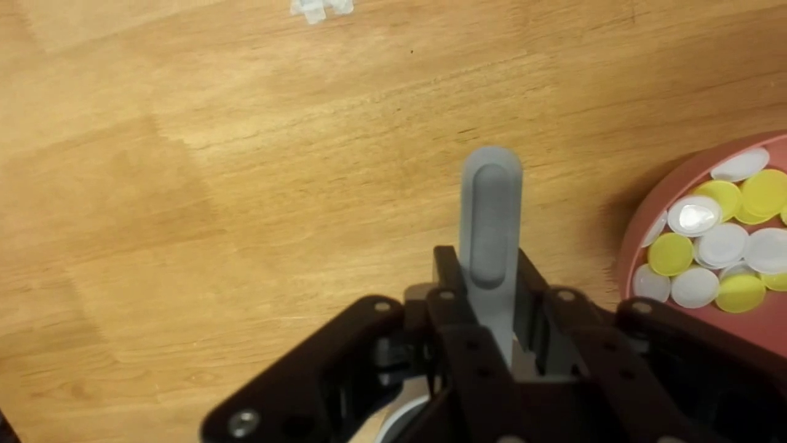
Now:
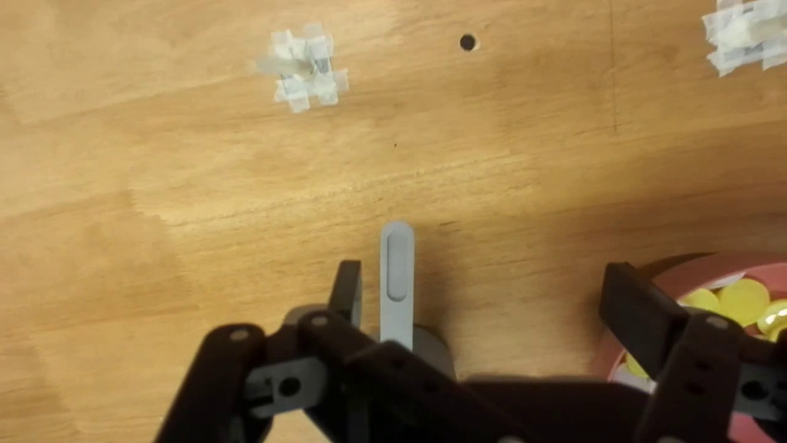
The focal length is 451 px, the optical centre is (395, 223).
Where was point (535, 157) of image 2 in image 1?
[553, 55]
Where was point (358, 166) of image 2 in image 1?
[375, 76]
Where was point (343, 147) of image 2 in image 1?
[360, 57]
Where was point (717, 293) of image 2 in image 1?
[740, 185]
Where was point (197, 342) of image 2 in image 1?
[225, 267]
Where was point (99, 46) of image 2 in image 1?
out of view
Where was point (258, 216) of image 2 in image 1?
[279, 134]
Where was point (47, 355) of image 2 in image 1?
[84, 288]
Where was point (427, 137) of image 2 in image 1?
[443, 41]
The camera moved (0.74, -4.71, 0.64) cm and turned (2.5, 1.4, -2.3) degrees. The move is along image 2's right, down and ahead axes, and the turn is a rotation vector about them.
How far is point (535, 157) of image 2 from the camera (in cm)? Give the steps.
Same point in image 1: (553, 55)
Lens distortion: small
With the camera's turn undone = (553, 55) rotated by (-2.5, -1.4, 2.3) degrees = (545, 84)
Shift in y = 84 - 157 = -73 px
Pixels from centre = 84 - 223 = -139 px
Depth = (focal length * move down - pixels from centre * move ahead) / shift = (451 * (-4.71) - (-139) * 0.64) / (-73) = (-2124.21 - (-88.96)) / (-73) = -2035.25 / (-73) = 27.9 cm
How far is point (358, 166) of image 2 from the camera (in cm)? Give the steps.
Same point in image 1: (375, 76)
Lens distortion: small
With the camera's turn undone = (375, 76) rotated by (-2.5, -1.4, 2.3) degrees = (370, 96)
Shift in y = 96 - 166 = -70 px
Pixels from centre = 96 - 223 = -127 px
Depth = (focal length * move down - pixels from centre * move ahead) / shift = (451 * (-4.71) - (-127) * 0.64) / (-70) = (-2124.21 - (-81.28)) / (-70) = -2042.93 / (-70) = 29.2 cm
